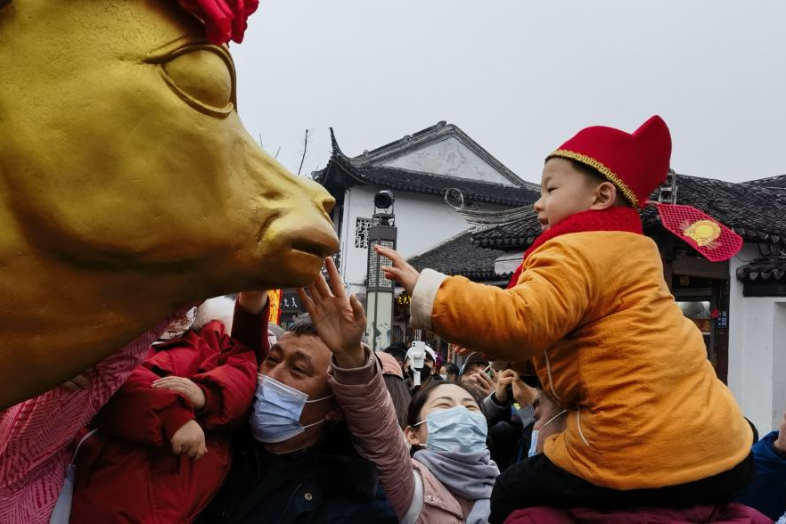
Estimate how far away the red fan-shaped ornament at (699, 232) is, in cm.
236.5
